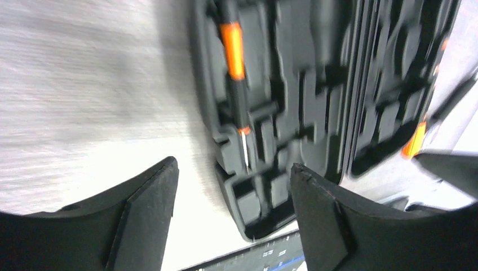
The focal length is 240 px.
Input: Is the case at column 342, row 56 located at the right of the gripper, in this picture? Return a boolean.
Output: true
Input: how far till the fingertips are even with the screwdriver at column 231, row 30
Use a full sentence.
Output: For the fingertips to be even with the screwdriver at column 231, row 30, the arm must advance 5.9 cm.
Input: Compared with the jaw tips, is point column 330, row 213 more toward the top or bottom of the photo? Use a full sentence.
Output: Point column 330, row 213 is closer to the bottom edge than the jaw tips.
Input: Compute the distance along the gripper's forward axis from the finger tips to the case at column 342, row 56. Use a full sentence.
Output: Moving straight along its axis, the tool tip reaches the level of the case at column 342, row 56 after 11.0 cm.
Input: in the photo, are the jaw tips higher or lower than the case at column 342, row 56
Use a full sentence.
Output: In the photo, the jaw tips appear lower than the case at column 342, row 56.
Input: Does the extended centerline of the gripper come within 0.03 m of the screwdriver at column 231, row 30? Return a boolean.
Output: false
